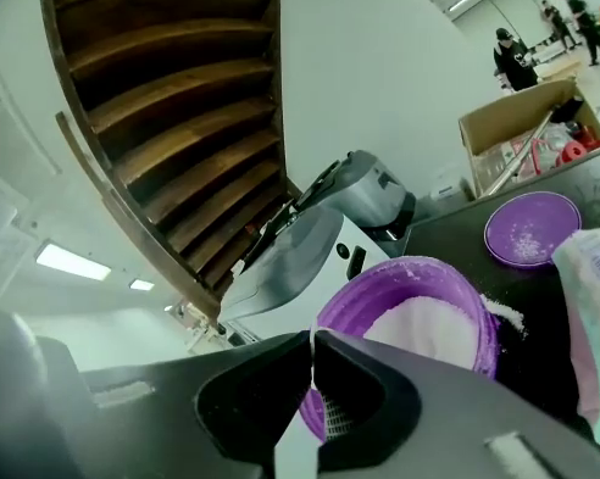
Is the distance from the camera to the spot at pixel [472, 241] greater than the distance to the spot at pixel [183, 260]? Answer yes or no.
No.
Could you figure out which of the spot at pixel [249, 355] and the spot at pixel [478, 274] is farther away?
The spot at pixel [478, 274].
Is the gap between the camera and the spot at pixel [249, 374] smaller than 2 in? Answer yes or no.
No.
Out of the spot at pixel [256, 249] and the spot at pixel [149, 207], which one is the farther away?
The spot at pixel [149, 207].
need distance the spot at pixel [249, 355] to the spot at pixel [472, 241]
In inches, please. No need to be exact.
15 in.
dist the spot at pixel [256, 249] to the spot at pixel [478, 274] (inches)? No need to be exact.
22 in.
How far from the spot at pixel [149, 207] is the spot at pixel [249, 374] (inches)? No need to be exact.
48 in.
